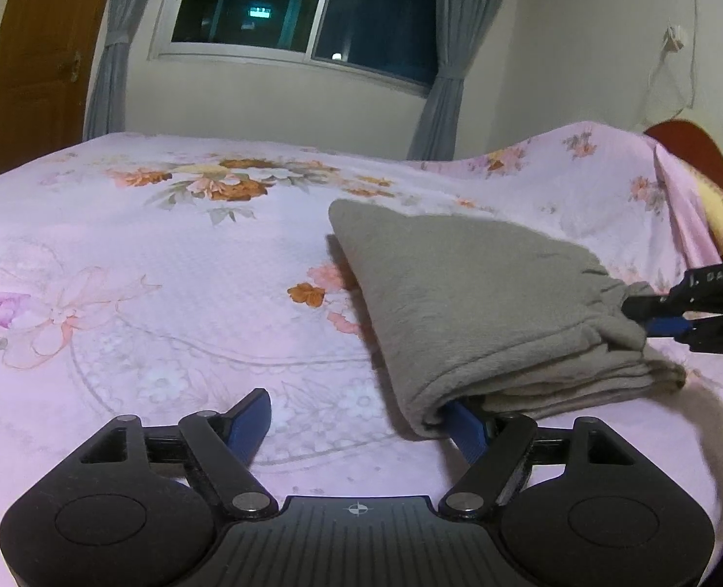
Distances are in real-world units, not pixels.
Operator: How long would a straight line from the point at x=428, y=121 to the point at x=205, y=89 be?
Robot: 124.3 centimetres
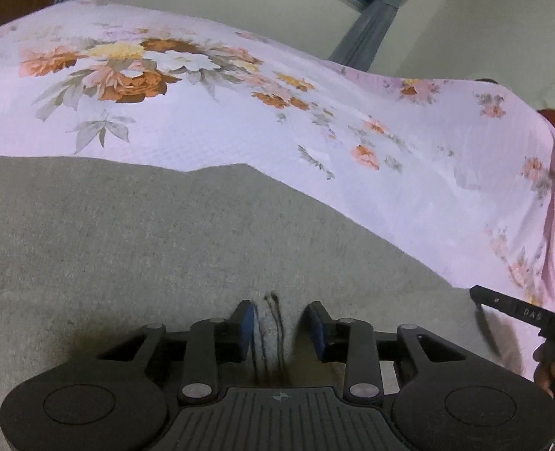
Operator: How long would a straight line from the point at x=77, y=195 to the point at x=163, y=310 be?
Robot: 9.4 centimetres
